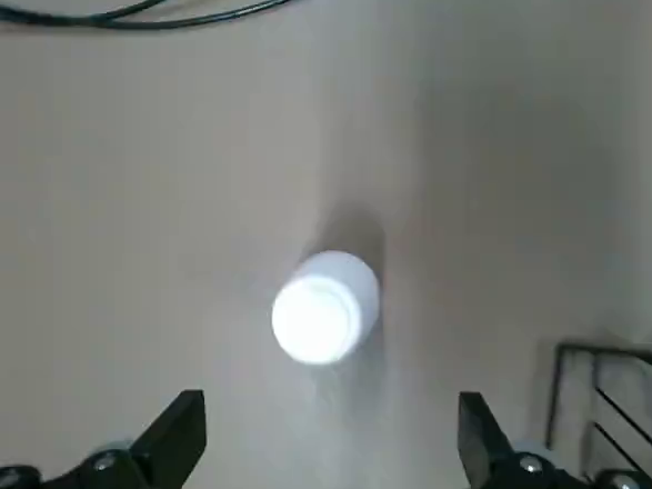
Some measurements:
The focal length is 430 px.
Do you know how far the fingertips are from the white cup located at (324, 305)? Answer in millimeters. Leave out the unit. 105
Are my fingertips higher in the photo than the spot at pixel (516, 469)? yes
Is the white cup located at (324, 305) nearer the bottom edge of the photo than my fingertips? no
